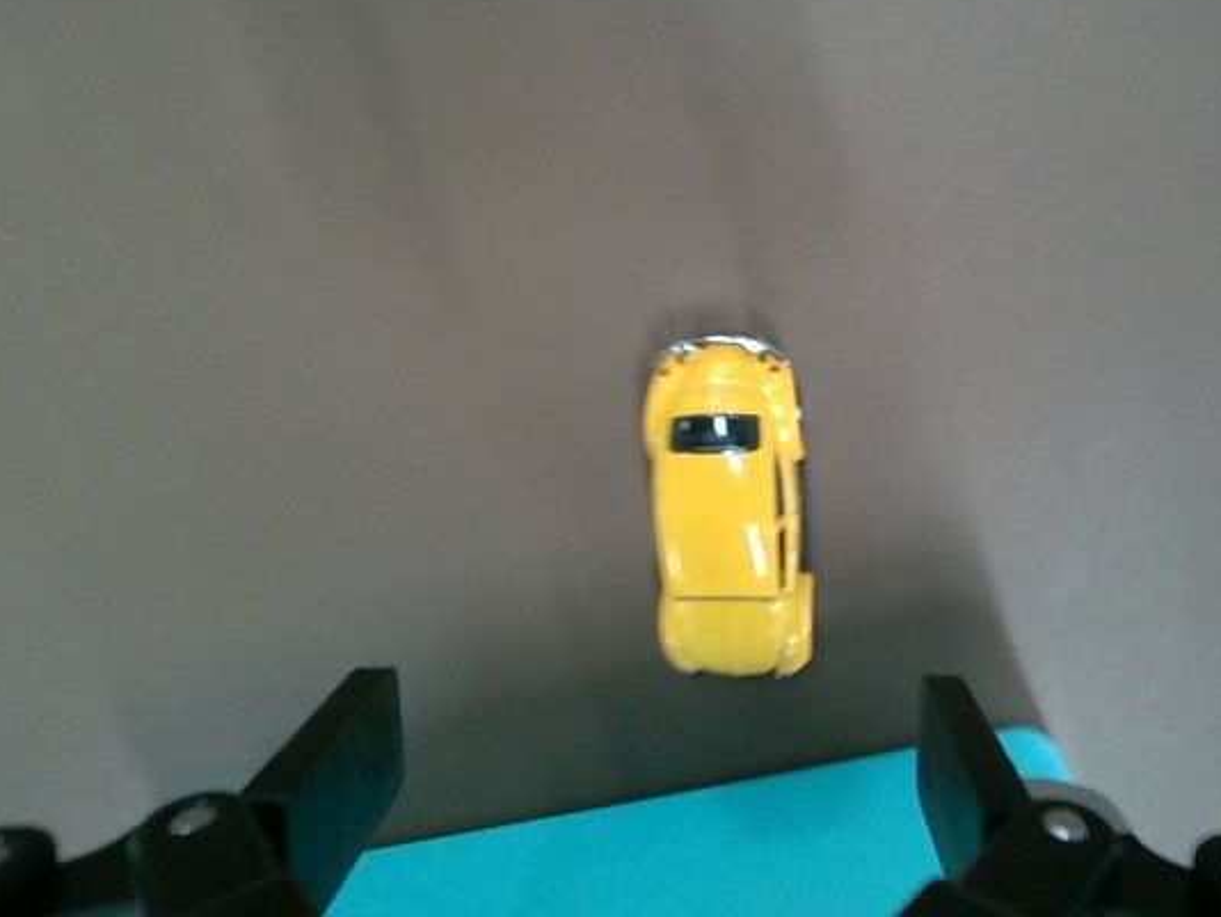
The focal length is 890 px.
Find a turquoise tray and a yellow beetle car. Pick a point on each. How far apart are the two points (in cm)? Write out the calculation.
Turquoise tray: at (677, 851), depth: about 27.2 cm
Yellow beetle car: at (725, 508), depth: about 24.9 cm
Difference in the image plane: about 11.1 cm
Depth difference = 27.2 - 24.9 = 2.3 cm
Distance = sqrt(difference in the image plane^2 + depth difference^2) = sqrt(11.1^2 + 2.3^2) = 11.3 cm
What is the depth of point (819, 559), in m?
0.28
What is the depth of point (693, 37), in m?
0.25
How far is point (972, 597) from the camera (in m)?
0.28
